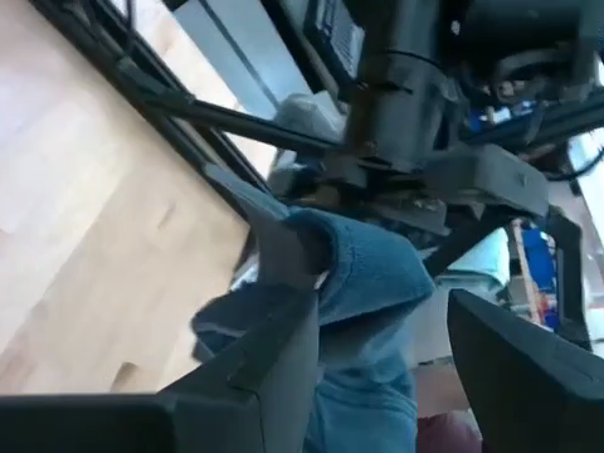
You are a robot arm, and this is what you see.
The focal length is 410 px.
From where this photo was taken, how far away is the spot at pixel 476,325?
1) 3.8 cm
2) 12.0 cm
3) 5.6 cm
4) 8.2 cm
Answer: 4) 8.2 cm
Estimate the real-world distance between the spot at pixel 165,59 and the spot at pixel 315,359.
1) 55.3 cm
2) 83.2 cm
Answer: 1) 55.3 cm
How big is the depth gap between the spot at pixel 320,193 and the spot at pixel 315,359?
1) 15.4 cm
2) 7.1 cm
Answer: 1) 15.4 cm
The spot at pixel 497,82 — depth?
1) 87.6 cm
2) 21.3 cm
3) 43.2 cm
Answer: 2) 21.3 cm
Given the spot at pixel 64,134 and the spot at pixel 165,59, return the one closer to the camera.
1) the spot at pixel 165,59
2) the spot at pixel 64,134
Answer: 2) the spot at pixel 64,134
Work out how far the spot at pixel 160,229 is from the camera's viewpoint.
1) 154.2 cm
2) 48.2 cm
3) 86.2 cm
4) 27.0 cm
Answer: 2) 48.2 cm
Compute the norm of the vector from the spot at pixel 160,229 to the spot at pixel 64,134.
1) 63.3 cm
2) 6.1 cm
3) 29.0 cm
4) 13.3 cm
Answer: 4) 13.3 cm
